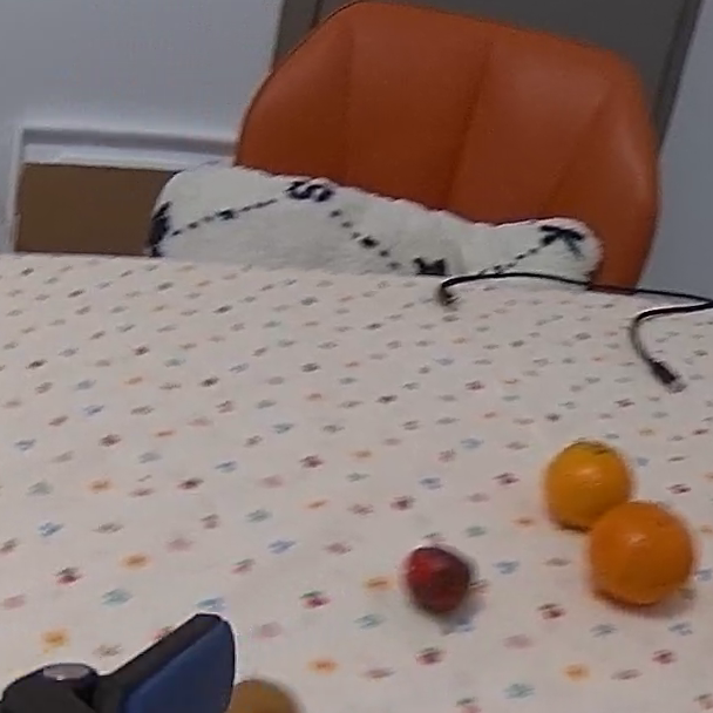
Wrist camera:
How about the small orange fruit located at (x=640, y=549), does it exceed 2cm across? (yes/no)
Yes.
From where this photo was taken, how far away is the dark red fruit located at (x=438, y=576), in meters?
0.305m.
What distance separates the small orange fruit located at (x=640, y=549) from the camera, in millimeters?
328mm.
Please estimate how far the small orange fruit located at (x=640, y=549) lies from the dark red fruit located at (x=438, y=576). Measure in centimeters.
7.9cm.
